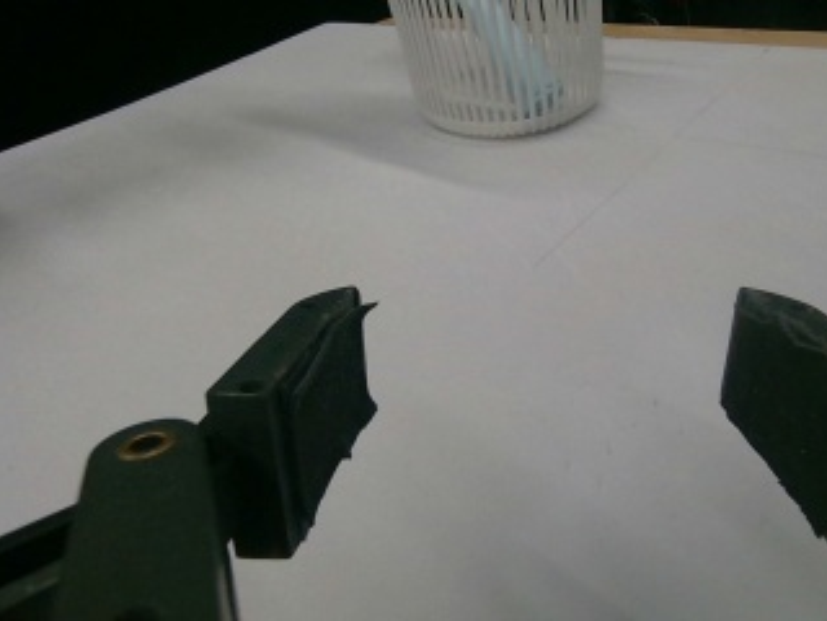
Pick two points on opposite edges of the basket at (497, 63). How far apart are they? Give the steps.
Actual size ≈ 11.8 cm
Opposite edges: (407, 69), (600, 69)
Size in the image = 600 - 407 = 193 px
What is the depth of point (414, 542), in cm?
15.1
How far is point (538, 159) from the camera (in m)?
0.310
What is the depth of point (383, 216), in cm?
28.9
